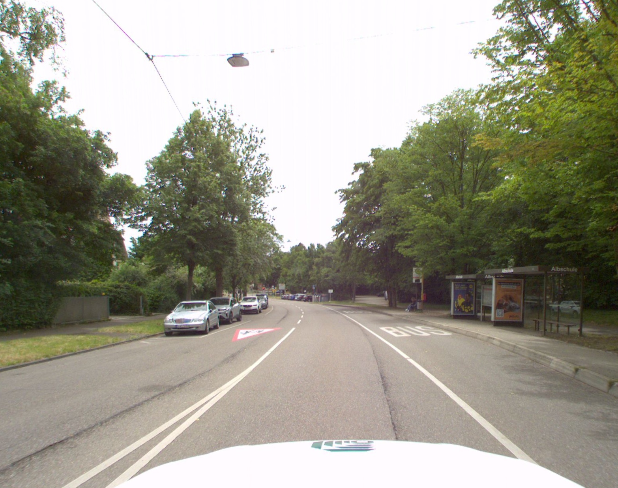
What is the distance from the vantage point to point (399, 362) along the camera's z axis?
813cm

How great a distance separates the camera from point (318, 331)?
15.4 m

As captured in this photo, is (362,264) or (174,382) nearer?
(174,382)

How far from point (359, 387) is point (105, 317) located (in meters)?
20.3

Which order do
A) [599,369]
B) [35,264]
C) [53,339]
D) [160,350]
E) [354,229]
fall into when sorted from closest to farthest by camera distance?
[599,369] < [160,350] < [53,339] < [35,264] < [354,229]

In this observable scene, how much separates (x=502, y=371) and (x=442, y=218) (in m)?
14.8

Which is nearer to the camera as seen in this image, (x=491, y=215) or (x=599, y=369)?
(x=599, y=369)

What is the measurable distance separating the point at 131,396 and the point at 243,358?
11.8ft

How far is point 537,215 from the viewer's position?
21.4 m

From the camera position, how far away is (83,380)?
745 centimetres

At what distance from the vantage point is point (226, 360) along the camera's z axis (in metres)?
9.13

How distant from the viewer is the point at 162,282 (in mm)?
31977

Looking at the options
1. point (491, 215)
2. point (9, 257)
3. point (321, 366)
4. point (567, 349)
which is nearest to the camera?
point (321, 366)

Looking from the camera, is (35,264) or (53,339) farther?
(35,264)

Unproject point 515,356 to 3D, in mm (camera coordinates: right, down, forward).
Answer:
(4872, 2593, 8359)

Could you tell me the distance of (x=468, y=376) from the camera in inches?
256

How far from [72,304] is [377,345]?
15.9 m

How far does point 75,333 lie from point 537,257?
965 inches

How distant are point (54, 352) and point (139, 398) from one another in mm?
6356

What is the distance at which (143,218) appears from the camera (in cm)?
2312

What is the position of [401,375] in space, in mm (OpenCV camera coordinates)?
(1764, 2424, 6810)

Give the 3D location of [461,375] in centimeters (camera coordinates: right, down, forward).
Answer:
(284, 239, 665)

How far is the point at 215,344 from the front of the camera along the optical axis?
40.5 feet
